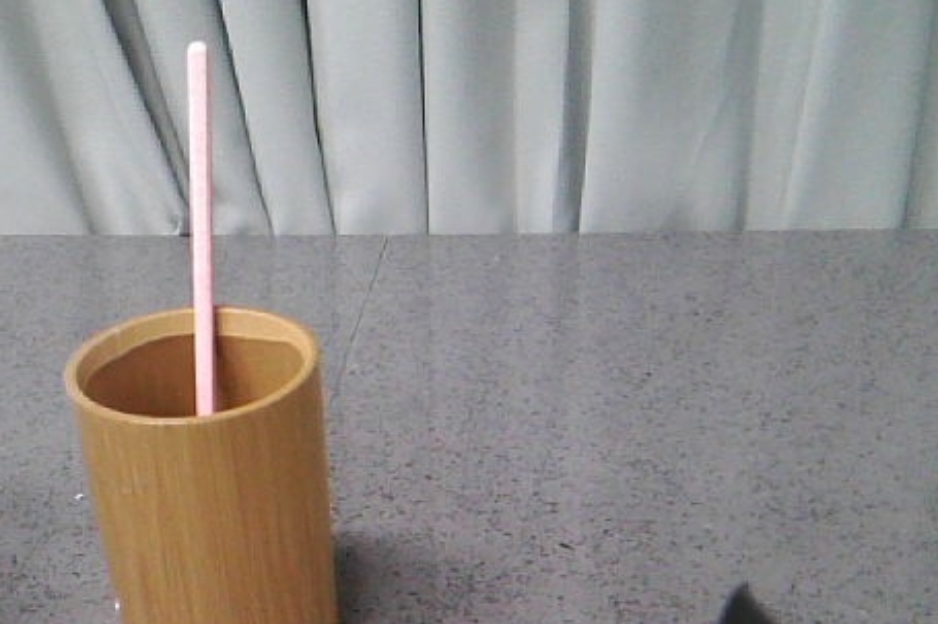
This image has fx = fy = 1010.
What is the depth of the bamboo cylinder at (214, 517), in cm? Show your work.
Real span ≈ 7.5 cm
Opposite edges: (103, 543), (328, 491)
Span in the image = √((328 − 103)² + (543 − 491)²) = 231 px
Distance from the camera = focal length × real span ÷ span in the image = 1010 × 7.5 ÷ 231 = 32.8 cm
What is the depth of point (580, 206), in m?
0.73
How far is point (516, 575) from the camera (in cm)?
42.2
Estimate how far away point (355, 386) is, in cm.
56.4
